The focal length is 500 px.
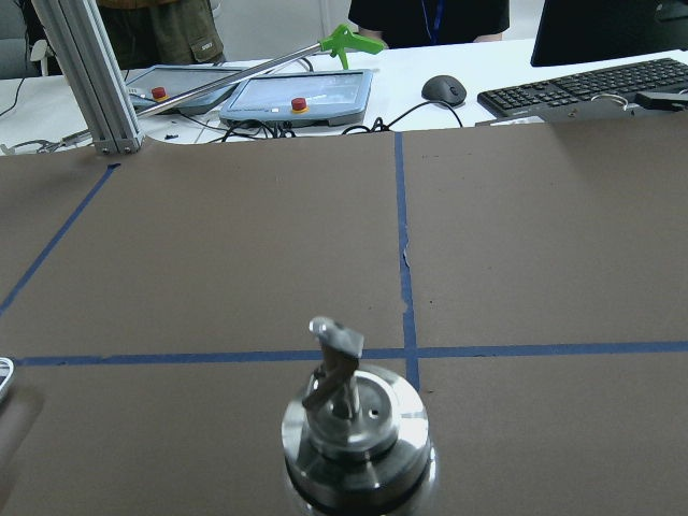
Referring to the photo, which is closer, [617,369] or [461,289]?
[617,369]

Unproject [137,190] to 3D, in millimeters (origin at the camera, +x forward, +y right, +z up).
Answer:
(641, -268, 85)

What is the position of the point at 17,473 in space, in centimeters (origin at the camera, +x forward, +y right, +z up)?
(34.7, -23.0, -15.3)

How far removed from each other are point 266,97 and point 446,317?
764mm

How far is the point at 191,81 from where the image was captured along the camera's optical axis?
114.4 centimetres

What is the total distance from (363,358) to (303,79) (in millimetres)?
855

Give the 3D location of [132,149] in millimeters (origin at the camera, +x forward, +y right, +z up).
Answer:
(709, -303, 152)

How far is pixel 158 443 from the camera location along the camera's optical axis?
0.36 meters

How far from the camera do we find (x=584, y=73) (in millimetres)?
1016

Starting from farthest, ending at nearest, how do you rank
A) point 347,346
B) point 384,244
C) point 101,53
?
point 101,53 > point 384,244 > point 347,346

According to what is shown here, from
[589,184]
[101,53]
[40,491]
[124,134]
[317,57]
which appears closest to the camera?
[40,491]

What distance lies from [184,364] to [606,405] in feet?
1.07

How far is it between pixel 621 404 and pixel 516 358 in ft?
0.25

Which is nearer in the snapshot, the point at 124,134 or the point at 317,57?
the point at 124,134

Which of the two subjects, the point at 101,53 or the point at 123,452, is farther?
the point at 101,53

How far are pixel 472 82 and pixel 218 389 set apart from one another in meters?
0.91

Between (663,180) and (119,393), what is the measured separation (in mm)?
598

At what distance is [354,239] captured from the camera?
0.52 m

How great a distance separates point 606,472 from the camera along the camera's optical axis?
1.034 ft

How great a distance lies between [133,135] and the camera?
0.70 m

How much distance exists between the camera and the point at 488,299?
44.2 cm

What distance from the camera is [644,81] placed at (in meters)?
0.96

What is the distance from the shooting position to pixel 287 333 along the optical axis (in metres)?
0.43
